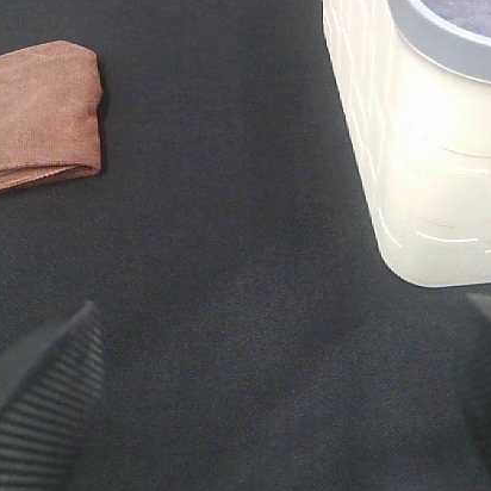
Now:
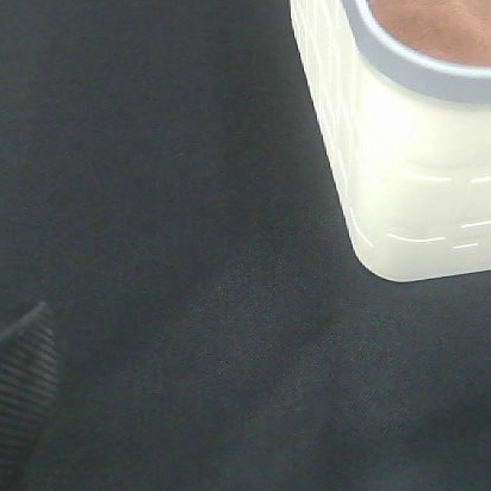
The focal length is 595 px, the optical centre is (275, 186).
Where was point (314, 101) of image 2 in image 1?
[343, 104]
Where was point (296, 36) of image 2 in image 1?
[327, 40]
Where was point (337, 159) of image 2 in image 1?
[367, 159]
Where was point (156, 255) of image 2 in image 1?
[178, 249]
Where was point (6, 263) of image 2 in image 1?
[27, 250]
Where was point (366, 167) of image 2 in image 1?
[399, 160]
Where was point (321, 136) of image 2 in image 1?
[349, 138]
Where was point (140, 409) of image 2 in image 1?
[154, 402]
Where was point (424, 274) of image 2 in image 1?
[454, 280]
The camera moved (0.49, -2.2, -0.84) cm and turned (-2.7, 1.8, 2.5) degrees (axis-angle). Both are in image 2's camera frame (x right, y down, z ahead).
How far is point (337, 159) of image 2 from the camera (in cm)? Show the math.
In image 1: (367, 159)
Lens distortion: small
With the camera's turn undone = (367, 159) rotated by (2.7, -1.8, -2.5) degrees = (346, 127)
Disparity in y = 127 − 159 = -32 px
Pixels from centre = 127 − 186 = -59 px
Depth = (focal length × move down − pixels from centre × move ahead) ÷ disparity = (595 × (-2.2) − (-59) × (-0.84)) ÷ (-32) = (-1309 − 49.56) ÷ (-32) = -1358.56 ÷ (-32) = 42.5 cm
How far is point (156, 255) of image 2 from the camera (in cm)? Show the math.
In image 1: (178, 249)
Lens distortion: small
With the camera's turn undone = (178, 249) rotated by (2.7, -1.8, -2.5) degrees = (161, 226)
Disparity in y = 226 − 255 = -29 px
Pixels from centre = 226 − 186 = 40 px
Depth = (focal length × move down − pixels from centre × move ahead) ÷ disparity = (595 × (-2.2) − 40 × (-0.84)) ÷ (-29) = (-1309 − (-33.6)) ÷ (-29) = -1275.4 ÷ (-29) = 44.0 cm
